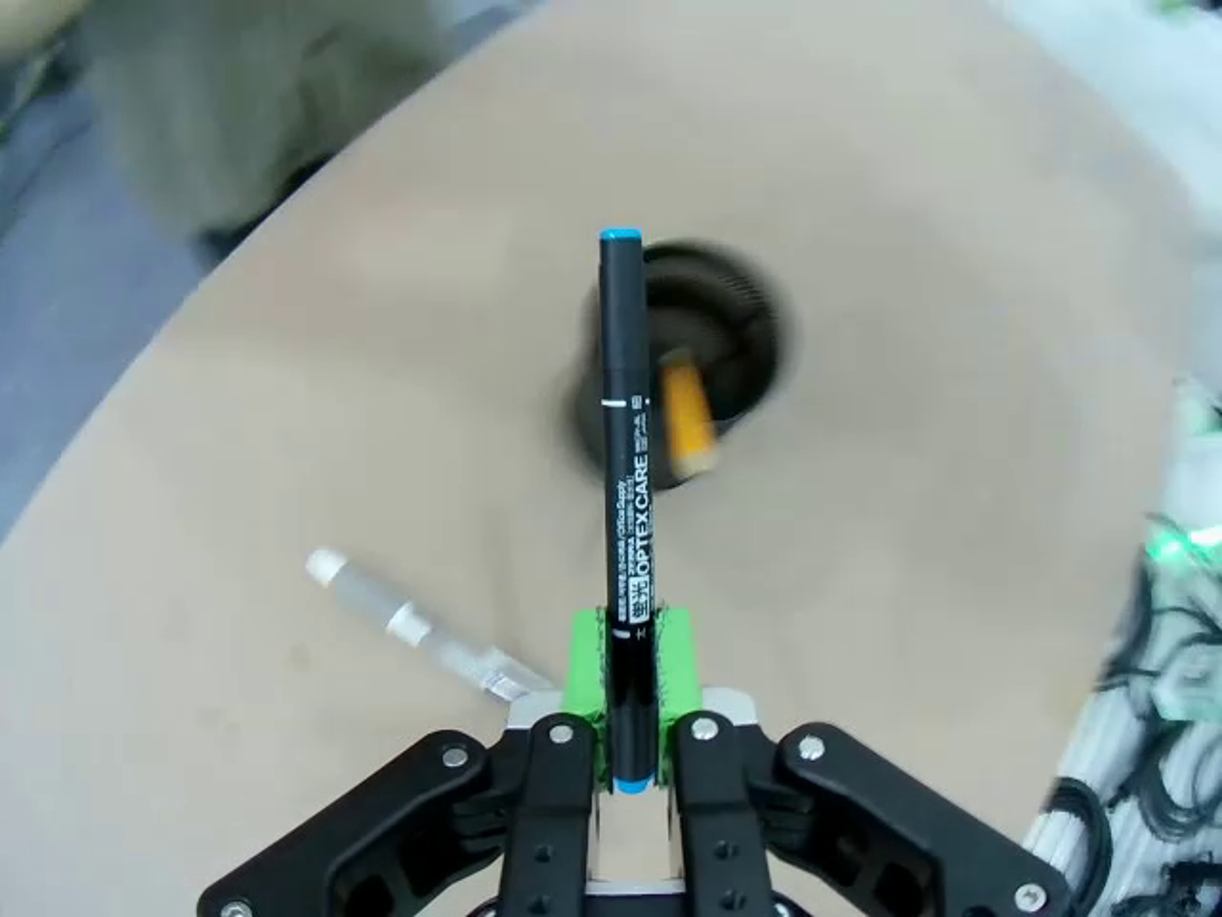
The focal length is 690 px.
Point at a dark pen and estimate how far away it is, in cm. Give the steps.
Pixel: (625, 461)
Endpoints: (620, 229), (635, 791)
Apparent size = √((635 − 620)² + (791 − 229)²) = 562 px
Physical size ≈ 11.7 cm
Depth = focal length × physical size / apparent size = 690 × 11.7 / 562 = 14.4 cm
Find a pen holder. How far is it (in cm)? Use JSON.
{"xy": [716, 344], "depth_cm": 28.6}
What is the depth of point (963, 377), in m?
0.40
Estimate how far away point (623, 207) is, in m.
0.40
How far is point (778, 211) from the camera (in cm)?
41.1
